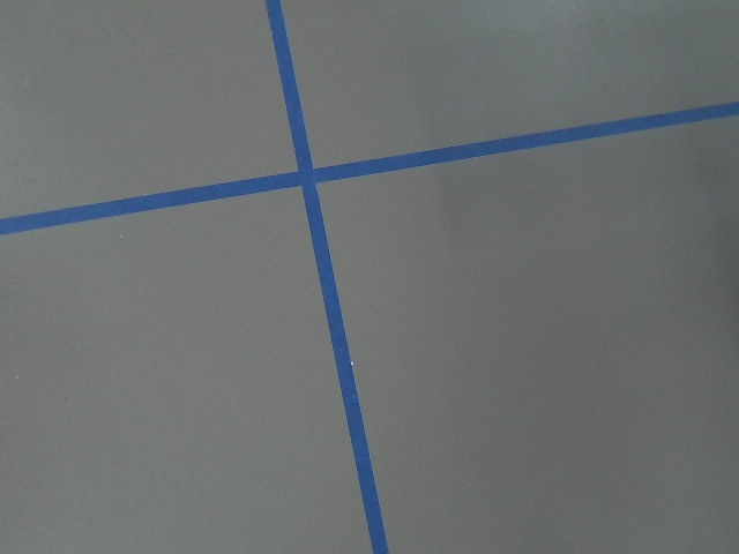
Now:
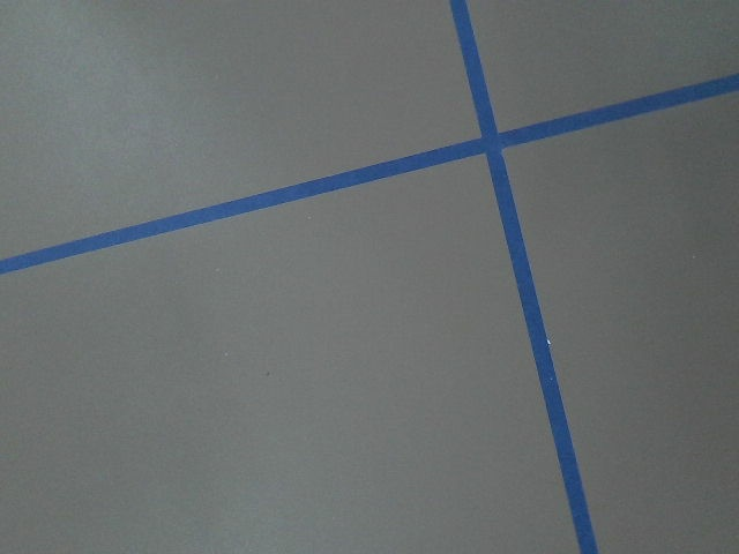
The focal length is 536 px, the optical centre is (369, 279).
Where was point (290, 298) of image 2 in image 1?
[96, 317]
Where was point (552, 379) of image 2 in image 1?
[354, 397]
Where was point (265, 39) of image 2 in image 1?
[83, 52]
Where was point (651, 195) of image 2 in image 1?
[442, 234]
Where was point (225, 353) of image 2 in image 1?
[19, 375]
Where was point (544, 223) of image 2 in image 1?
[351, 253]
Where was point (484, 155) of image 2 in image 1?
[300, 187]
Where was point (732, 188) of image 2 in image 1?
[505, 232]
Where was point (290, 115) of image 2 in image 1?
[106, 131]
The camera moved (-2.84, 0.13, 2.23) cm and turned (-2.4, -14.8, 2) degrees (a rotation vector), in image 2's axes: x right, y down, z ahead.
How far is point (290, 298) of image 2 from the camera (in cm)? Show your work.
Match in image 1: (96, 317)
Lens distortion: small
Without the rotation = (96, 317) rotated by (2.4, 14.8, -2) degrees = (255, 298)
Shift in x = 255 - 290 = -35 px
Pixels from centre = 255 - 369 = -114 px
Depth = (focal length * move right - pixels from centre * move ahead) / shift = (536 * (-2.84) - (-114) * 2.23) / (-35) = (-1522.24 - (-254.22)) / (-35) = -1268.02 / (-35) = 36.2 cm
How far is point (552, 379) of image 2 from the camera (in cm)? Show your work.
Match in image 1: (354, 397)
Lens distortion: small
Without the rotation = (354, 397) rotated by (2.4, 14.8, -2) degrees = (498, 374)
Shift in x = 498 - 552 = -54 px
Pixels from centre = 498 - 369 = 129 px
Depth = (focal length * move right - pixels from centre * move ahead) / shift = (536 * (-2.84) - 129 * 2.23) / (-54) = (-1522.24 - 287.67) / (-54) = -1809.91 / (-54) = 33.5 cm
